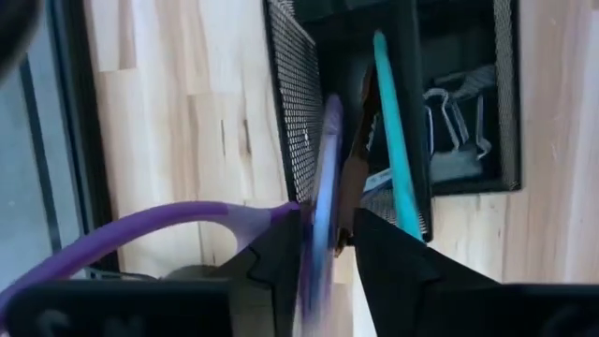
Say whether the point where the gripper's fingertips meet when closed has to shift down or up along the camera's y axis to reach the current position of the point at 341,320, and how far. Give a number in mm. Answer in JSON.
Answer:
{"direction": "down", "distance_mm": 95}

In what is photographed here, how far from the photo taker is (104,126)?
0.27 m

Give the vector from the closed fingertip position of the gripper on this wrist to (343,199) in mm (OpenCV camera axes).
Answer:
(6, -8, 7)

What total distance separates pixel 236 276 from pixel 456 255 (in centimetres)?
18.4

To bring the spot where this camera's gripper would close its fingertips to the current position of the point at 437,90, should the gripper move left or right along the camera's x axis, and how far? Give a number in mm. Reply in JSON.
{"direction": "right", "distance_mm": 71}

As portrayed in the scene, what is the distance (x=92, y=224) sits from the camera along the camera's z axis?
10.63 inches

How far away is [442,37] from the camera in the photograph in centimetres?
17.5

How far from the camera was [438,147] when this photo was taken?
0.605 feet

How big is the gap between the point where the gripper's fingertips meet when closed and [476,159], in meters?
0.12

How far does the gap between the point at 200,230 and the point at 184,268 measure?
0.04 meters

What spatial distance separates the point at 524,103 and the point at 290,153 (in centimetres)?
14.9

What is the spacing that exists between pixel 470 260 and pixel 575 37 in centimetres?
14.1

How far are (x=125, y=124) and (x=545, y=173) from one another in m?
0.31

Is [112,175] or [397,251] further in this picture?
[112,175]

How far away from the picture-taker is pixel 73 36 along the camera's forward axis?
24.8 cm

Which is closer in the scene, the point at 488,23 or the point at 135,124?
the point at 488,23

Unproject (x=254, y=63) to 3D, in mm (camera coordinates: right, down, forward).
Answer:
(-34, -78, 218)

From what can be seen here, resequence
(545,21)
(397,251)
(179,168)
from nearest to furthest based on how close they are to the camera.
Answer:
(397,251) < (545,21) < (179,168)

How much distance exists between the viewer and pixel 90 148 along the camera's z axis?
10.40 inches

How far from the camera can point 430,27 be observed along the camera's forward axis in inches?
6.93

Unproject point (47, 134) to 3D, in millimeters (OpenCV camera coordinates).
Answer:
(-228, -33, 268)

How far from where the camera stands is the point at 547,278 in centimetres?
18.6

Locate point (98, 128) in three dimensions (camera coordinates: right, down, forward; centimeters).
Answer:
(-18.1, -3.8, 26.8)

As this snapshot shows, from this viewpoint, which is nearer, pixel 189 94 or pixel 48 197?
pixel 189 94

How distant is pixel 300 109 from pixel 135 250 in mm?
235

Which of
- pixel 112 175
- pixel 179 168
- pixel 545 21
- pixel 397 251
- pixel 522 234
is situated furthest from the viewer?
pixel 112 175

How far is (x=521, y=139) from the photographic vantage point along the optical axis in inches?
6.99
